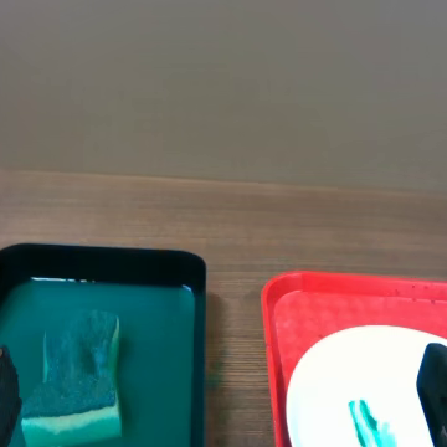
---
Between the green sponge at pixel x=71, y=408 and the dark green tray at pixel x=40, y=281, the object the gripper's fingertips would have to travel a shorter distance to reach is the green sponge.
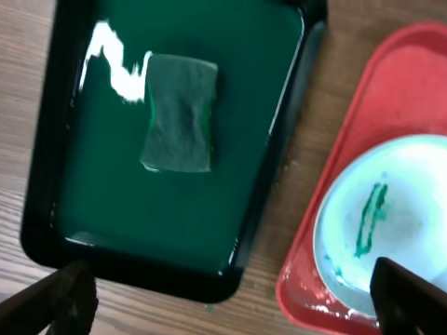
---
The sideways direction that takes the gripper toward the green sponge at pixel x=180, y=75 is left.
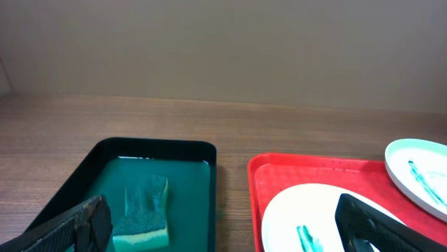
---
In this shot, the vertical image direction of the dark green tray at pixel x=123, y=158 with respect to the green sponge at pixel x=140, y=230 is up.
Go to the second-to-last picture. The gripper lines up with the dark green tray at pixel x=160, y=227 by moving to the left.
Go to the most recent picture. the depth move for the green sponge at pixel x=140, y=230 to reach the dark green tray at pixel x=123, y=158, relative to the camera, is farther
